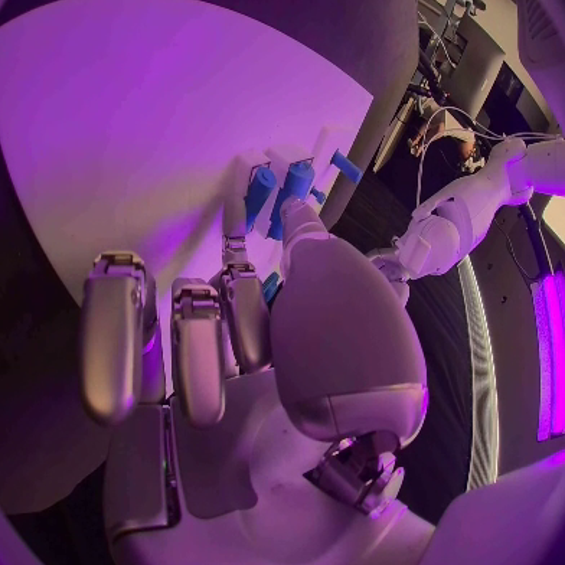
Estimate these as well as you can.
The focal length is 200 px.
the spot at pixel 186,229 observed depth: 4.3 in
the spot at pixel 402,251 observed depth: 11.7 in
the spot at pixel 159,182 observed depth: 2.9 in
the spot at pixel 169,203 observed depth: 3.4 in
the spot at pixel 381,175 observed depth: 80.3 in
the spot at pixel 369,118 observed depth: 11.4 in
